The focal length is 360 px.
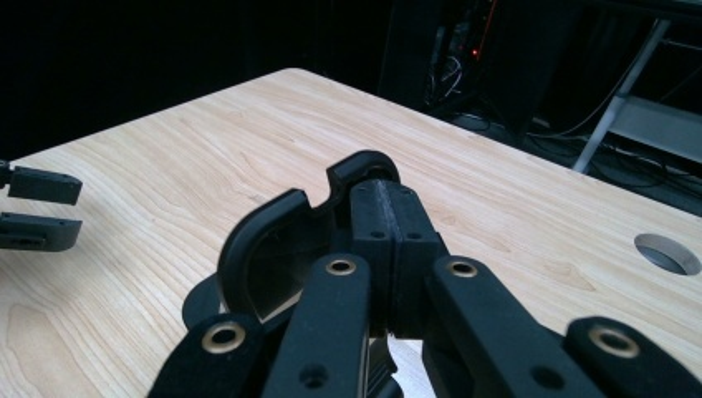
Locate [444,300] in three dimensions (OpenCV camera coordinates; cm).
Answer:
(1.8, 1.9, 6.7)

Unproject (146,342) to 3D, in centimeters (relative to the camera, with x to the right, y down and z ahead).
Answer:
(-13.1, 9.2, 22.9)

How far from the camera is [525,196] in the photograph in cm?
37.1

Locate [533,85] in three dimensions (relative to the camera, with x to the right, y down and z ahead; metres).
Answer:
(0.714, -0.440, 1.393)

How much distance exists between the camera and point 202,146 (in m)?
0.409

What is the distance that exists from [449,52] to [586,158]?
77.7cm

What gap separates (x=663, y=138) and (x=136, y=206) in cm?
167.0

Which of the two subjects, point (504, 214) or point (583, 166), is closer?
point (504, 214)

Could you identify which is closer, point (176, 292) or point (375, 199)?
point (375, 199)

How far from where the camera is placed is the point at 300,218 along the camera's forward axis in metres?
0.084

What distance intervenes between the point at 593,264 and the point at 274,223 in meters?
0.322

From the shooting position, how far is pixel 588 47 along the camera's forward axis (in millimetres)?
1497

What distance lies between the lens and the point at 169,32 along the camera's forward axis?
101.9 centimetres

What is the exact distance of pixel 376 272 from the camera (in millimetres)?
82

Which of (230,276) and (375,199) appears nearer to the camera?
(230,276)

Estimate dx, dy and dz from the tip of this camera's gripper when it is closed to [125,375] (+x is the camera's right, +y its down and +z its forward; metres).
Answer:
(-0.143, 0.099, 0.100)

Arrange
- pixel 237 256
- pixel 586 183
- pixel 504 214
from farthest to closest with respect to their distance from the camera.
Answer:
pixel 586 183
pixel 504 214
pixel 237 256

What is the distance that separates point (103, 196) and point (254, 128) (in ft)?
0.589

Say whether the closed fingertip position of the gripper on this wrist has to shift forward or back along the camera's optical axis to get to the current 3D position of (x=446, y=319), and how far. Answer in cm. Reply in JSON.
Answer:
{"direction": "back", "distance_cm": 4.7}

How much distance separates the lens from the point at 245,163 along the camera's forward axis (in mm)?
389

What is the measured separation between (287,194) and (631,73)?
1.586 m

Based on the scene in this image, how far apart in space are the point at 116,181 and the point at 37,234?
0.432 feet

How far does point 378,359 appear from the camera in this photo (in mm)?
129

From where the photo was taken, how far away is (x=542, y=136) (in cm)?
174.3

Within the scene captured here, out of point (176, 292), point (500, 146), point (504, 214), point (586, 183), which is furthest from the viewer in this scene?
point (500, 146)

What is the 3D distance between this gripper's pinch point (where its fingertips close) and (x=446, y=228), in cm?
22.9

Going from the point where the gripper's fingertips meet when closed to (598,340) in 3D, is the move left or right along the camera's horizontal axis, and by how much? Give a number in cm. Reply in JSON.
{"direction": "right", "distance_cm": 3.0}
